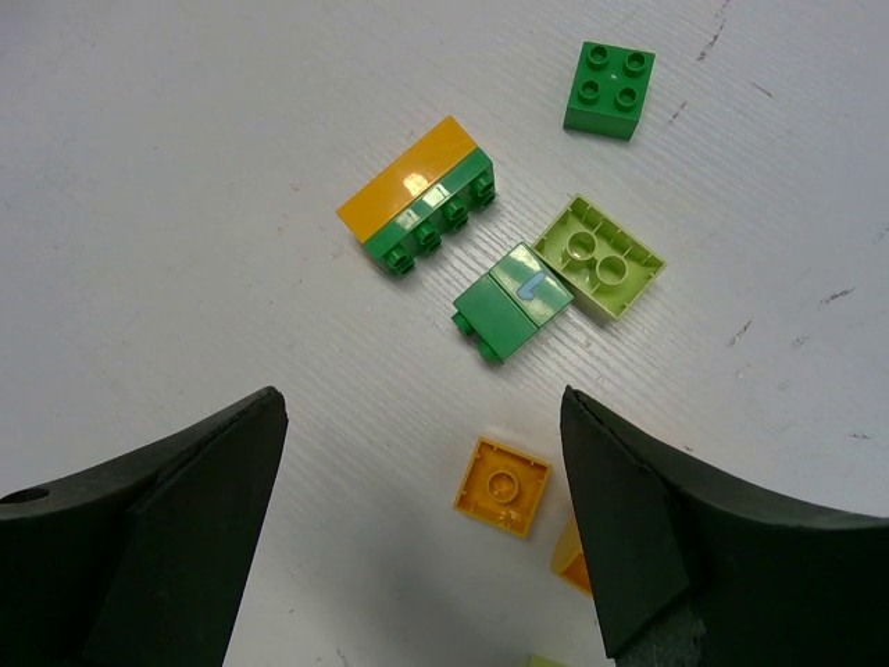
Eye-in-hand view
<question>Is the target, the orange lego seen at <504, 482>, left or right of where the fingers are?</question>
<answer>Right.</answer>
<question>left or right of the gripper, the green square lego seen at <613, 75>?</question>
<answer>Right.</answer>
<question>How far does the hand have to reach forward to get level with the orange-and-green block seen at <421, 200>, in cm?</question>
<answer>10.8 centimetres.</answer>
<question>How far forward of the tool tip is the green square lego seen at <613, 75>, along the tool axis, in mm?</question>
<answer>158 millimetres.</answer>
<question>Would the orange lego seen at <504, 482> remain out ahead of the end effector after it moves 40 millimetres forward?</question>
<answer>No.</answer>
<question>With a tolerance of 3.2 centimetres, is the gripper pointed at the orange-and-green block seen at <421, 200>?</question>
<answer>Yes.</answer>
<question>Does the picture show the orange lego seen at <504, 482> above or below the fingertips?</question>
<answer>Below.</answer>
